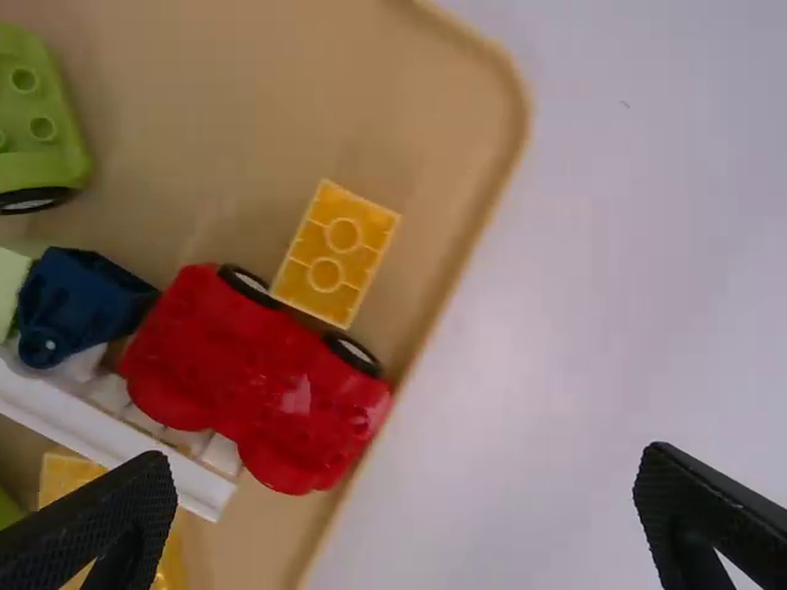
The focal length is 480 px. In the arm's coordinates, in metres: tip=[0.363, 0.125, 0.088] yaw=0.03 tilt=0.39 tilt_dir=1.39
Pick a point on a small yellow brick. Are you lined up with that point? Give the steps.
Small yellow brick: at (335, 255)
Going straight down, the gripper lands at: (383, 358)
Gap right in the image ≈ -0.019 m
Gap up in the image ≈ 0.044 m
Image right, in the arm's axes = (cos(yaw), sin(yaw)) = (cos(0.03), sin(0.03)) = (1.000, 0.030)
Image up, in the arm's axes = (-sin(yaw), cos(yaw)) = (-0.030, 1.000)
Move = gap right × image right + gap up × image up = -0.019 × (1.000, 0.030) + 0.044 × (-0.030, 1.000) = (-0.020, 0.043) m
New position = tip + move = (0.363, 0.125) + (-0.020, 0.043) = (0.343, 0.168) m
Length of the move = √((-0.020)² + 0.043²) = 0.047 m
Lined up (within 0.02 m)? 0.047 ≥ 0.02, so no
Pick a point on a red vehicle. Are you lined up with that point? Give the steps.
Red vehicle: at (252, 381)
Going straight down, the gripper lands at: (383, 358)
Gap right in the image ≈ -0.050 m
Gap up in the image ≈ -0.002 m
Image right, in the arm's axes = (cos(yaw), sin(yaw)) = (cos(0.03), sin(0.03)) = (1.000, 0.030)
Image up, in the arm's axes = (-sin(yaw), cos(yaw)) = (-0.030, 1.000)
Move = gap right × image right + gap up × image up = -0.050 × (1.000, 0.030) + (-0.002) × (-0.030, 1.000) = (-0.050, -0.004) m
New position = tip + move = (0.363, 0.125) + (-0.050, -0.004) = (0.313, 0.121) m
Length of the move = √((-0.050)² + (-0.004)²) = 0.050 m
Lined up (within 0.02 m)? 0.050 ≥ 0.02, so no
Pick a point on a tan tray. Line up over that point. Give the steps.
Tan tray: at (444, 122)
Going straight down, the gripper lands at: (383, 358)
Gap right in the image ≈ 0.026 m
Gap up in the image ≈ 0.099 m
Image right, in the arm's axes = (cos(yaw), sin(yaw)) = (cos(0.03), sin(0.03)) = (1.000, 0.030)
Image up, in the arm's axes = (-sin(yaw), cos(yaw)) = (-0.030, 1.000)
Move = gap right × image right + gap up × image up = 0.026 × (1.000, 0.030) + 0.099 × (-0.030, 1.000) = (0.023, 0.100) m
New position = tip + move = (0.363, 0.125) + (0.023, 0.100) = (0.386, 0.225) m
Length of the move = √(0.023² + 0.100²) = 0.103 m
Lined up already (within 0.02 m)? 0.103 ≥ 0.02, so no
